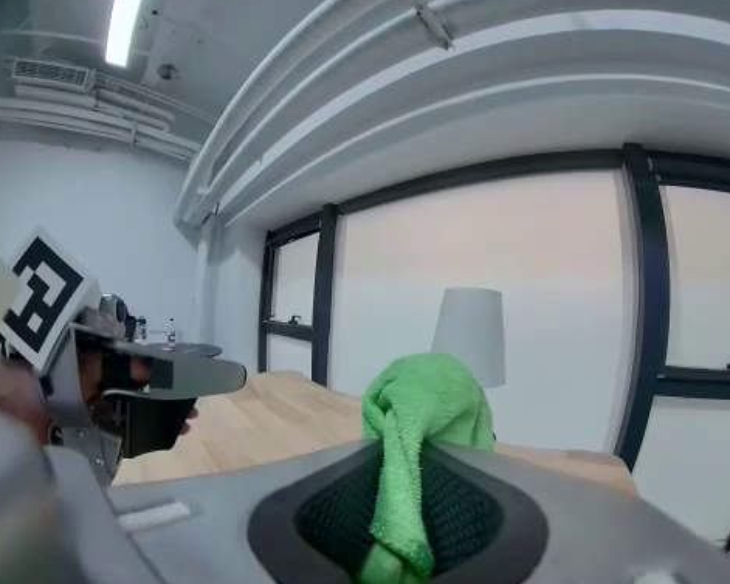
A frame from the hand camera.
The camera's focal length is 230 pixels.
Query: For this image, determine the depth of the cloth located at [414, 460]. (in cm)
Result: about 8.2 centimeters
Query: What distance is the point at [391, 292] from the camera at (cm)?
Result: about 123.4 centimeters
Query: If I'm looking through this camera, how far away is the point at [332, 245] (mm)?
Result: about 1566 millimeters
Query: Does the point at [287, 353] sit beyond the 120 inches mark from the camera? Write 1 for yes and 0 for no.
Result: 0
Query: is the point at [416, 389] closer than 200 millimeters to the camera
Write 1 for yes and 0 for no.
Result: 1
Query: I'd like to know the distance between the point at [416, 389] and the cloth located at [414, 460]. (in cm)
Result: about 3.1 centimeters
